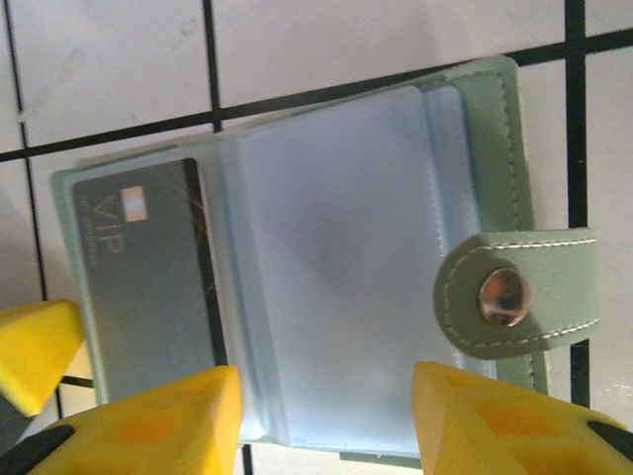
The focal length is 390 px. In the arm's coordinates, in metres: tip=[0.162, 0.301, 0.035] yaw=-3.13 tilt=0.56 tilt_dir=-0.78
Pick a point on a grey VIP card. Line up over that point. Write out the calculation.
Grey VIP card: at (139, 278)
Where the gripper would land: (348, 361)
Offset right in the image ≈ -0.071 m
Offset up in the image ≈ 0.020 m
Image right, in the arm's axes = (cos(yaw), sin(yaw)) = (cos(-3.13), sin(-3.13)) = (-1.000, -0.012)
Image up, in the arm's axes = (-sin(yaw), cos(yaw)) = (0.012, -1.000)
Move = offset right * image right + offset up * image up = -0.071 * (-1.000, -0.012) + 0.020 * (0.012, -1.000) = (0.071, -0.019) m
Goal = tip + move = (0.162, 0.301) + (0.071, -0.019) = (0.233, 0.282) m
Distance to move = sqrt(0.071^2 + (-0.019)^2) = 0.073 m
Lined up already (within 0.02 m)? 0.073 >= 0.02, so no
